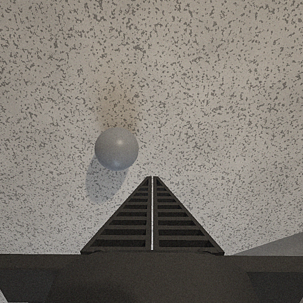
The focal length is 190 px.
viewer distance to point (119, 191) - 240 mm
lens-to-ball @ (116, 148) distance - 170 mm
point (231, 92) depth value - 189 mm
3D distance between point (267, 71) and the ball @ (116, 148) - 156 mm
